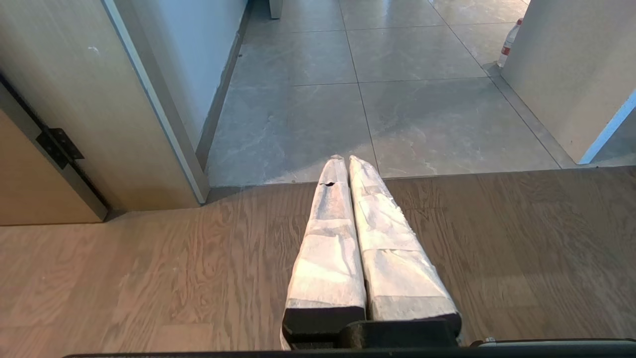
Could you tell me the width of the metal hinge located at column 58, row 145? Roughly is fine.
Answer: approximately 2 inches
